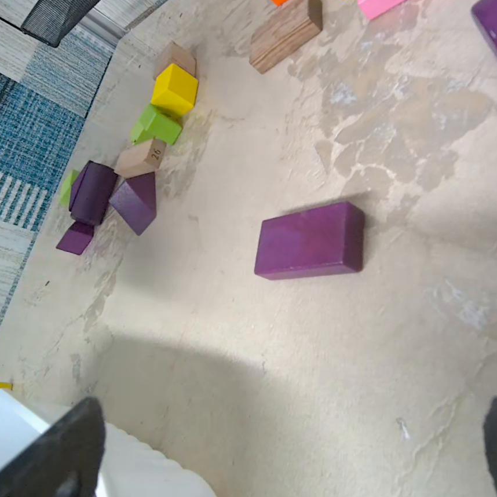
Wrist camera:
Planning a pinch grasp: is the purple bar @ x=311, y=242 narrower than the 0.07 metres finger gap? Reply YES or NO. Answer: YES
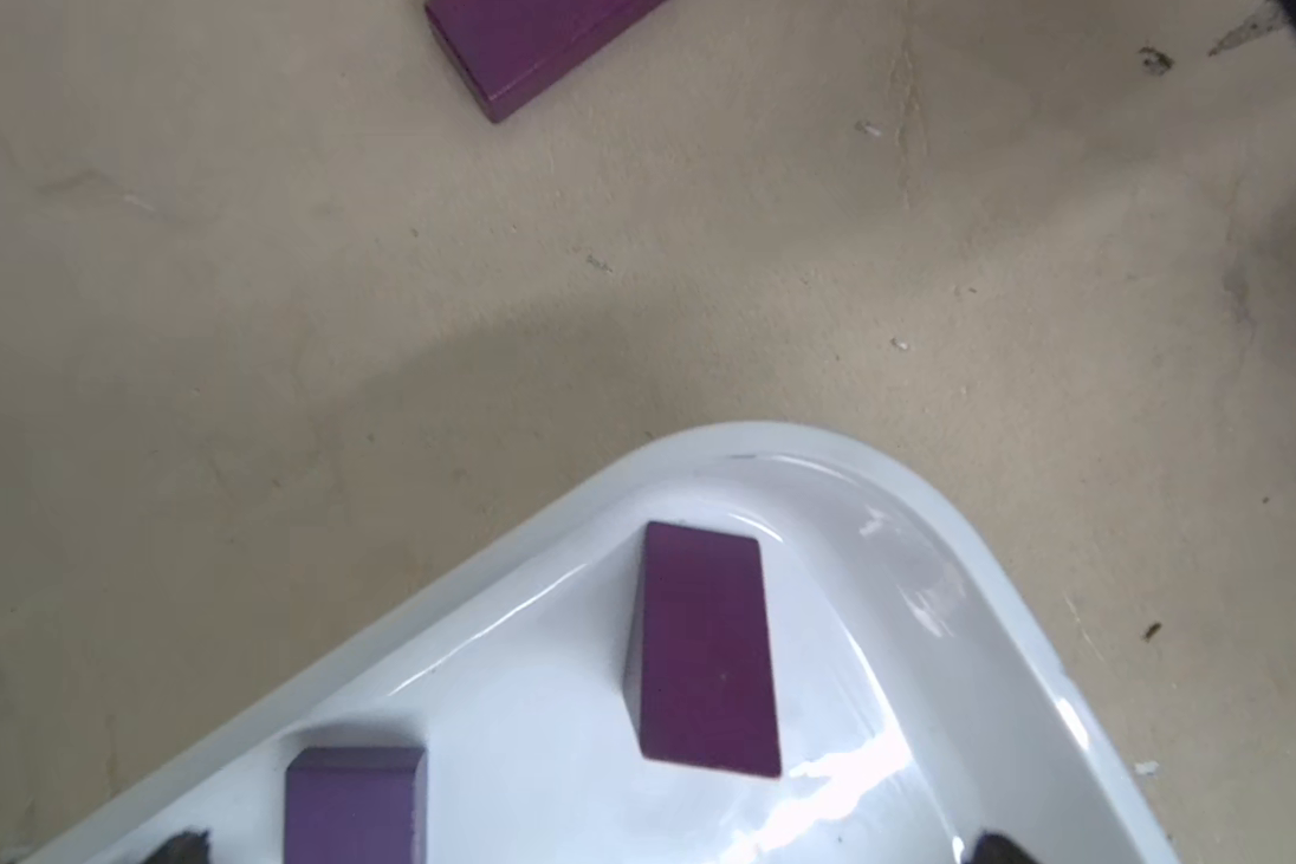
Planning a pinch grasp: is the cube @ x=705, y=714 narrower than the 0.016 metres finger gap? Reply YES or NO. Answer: NO
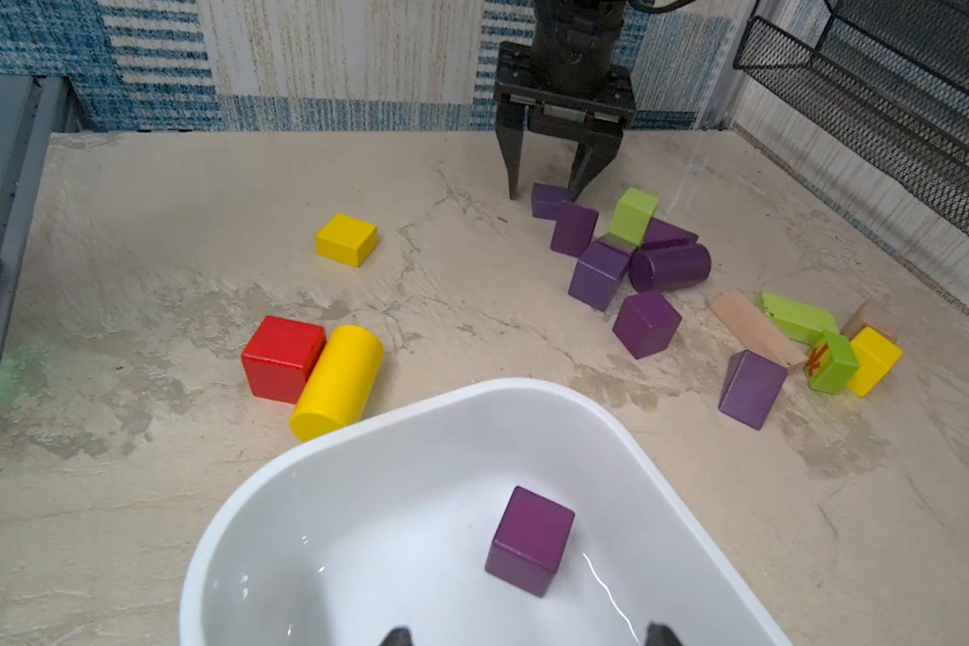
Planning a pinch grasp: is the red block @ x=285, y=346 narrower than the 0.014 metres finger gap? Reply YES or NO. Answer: NO
